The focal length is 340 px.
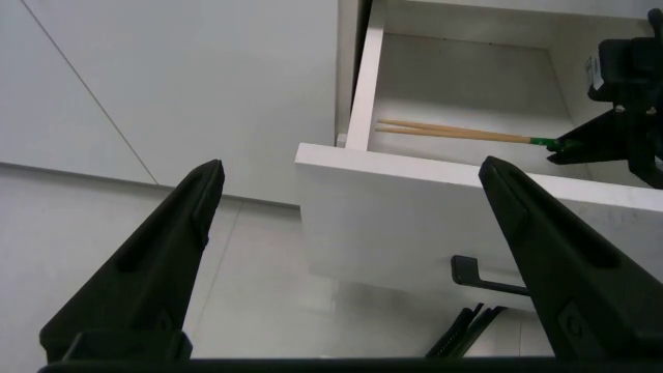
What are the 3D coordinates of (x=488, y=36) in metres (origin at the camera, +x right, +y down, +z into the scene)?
(0.272, -0.261, 0.572)

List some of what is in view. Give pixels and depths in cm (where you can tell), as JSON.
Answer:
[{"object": "chopsticks", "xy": [455, 132]}, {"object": "drawer", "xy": [435, 207], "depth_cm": 23.8}]

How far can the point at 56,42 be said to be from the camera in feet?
1.43

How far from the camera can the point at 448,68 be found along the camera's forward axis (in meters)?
0.54

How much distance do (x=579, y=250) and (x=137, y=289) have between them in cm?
10.8

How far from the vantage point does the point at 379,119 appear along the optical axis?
47.3 centimetres

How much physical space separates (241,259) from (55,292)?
0.39m

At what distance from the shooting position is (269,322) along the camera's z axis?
0.63 meters

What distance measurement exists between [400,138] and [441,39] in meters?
0.25

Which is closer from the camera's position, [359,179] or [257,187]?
[359,179]

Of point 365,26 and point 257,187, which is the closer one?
point 365,26

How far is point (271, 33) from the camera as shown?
378mm

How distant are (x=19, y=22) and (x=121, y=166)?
26.8cm

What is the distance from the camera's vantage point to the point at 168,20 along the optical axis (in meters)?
0.39

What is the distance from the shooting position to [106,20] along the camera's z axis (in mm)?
398

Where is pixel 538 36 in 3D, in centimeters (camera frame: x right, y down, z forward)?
(35.0, -25.5, 55.8)

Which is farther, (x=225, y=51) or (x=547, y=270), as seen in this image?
(x=225, y=51)

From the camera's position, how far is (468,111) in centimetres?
49.1
